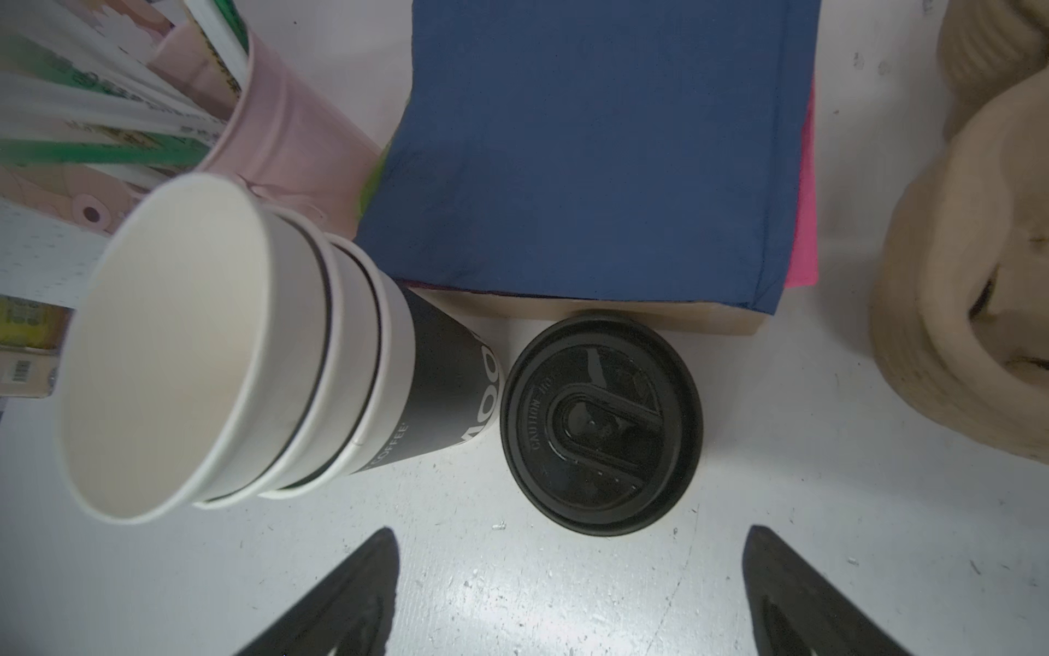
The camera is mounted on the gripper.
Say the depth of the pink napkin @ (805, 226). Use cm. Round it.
13 centimeters.
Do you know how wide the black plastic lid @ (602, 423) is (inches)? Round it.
3 inches.
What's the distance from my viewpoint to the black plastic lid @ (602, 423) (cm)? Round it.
15 centimeters.
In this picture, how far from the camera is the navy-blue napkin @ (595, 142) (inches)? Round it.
7 inches.
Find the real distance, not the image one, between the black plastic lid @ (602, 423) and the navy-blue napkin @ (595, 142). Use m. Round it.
0.12 meters.
